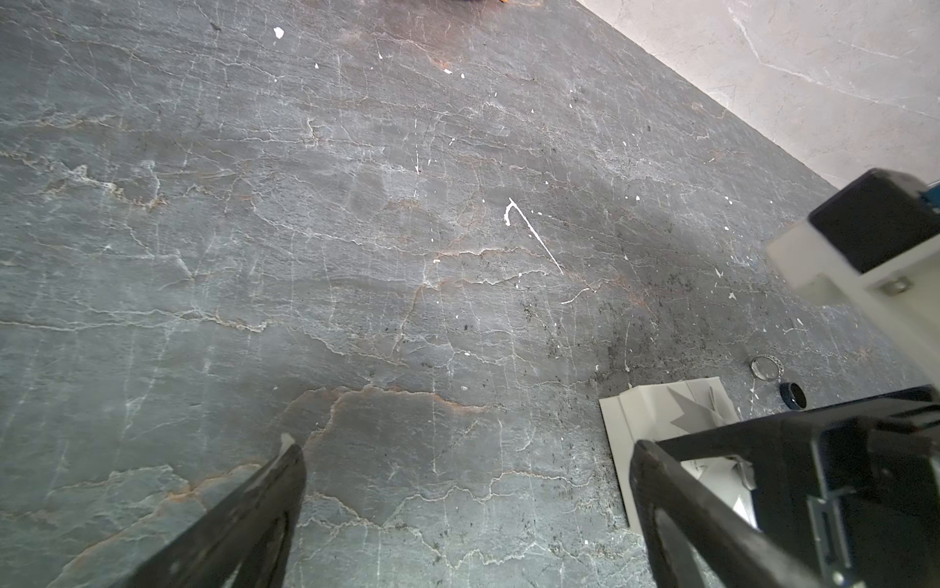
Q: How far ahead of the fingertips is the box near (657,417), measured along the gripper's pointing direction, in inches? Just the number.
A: 3
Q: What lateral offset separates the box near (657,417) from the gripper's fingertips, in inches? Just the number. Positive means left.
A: -4
